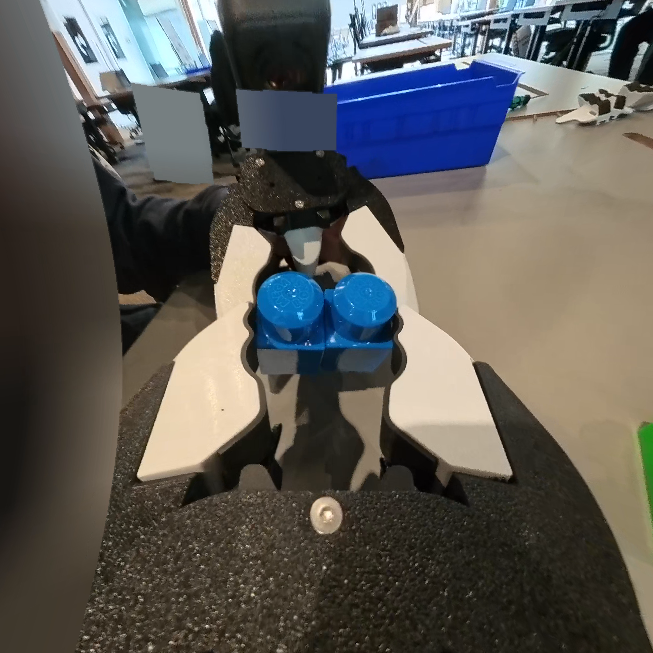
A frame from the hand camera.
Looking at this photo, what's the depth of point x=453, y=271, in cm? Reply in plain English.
From where the picture was taken, point x=453, y=271 is about 26 cm away.
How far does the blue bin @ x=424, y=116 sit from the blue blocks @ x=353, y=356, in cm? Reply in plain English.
The distance of the blue blocks @ x=353, y=356 from the blue bin @ x=424, y=116 is about 40 cm.
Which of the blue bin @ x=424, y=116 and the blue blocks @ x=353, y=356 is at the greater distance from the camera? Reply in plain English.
When the blue bin @ x=424, y=116 and the blue blocks @ x=353, y=356 are compared by camera distance, the farther is the blue bin.
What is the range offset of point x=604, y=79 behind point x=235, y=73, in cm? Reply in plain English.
The extra depth of point x=604, y=79 over point x=235, y=73 is 52 cm.
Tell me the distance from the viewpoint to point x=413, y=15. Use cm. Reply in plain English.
In camera coordinates, point x=413, y=15 has a depth of 436 cm.
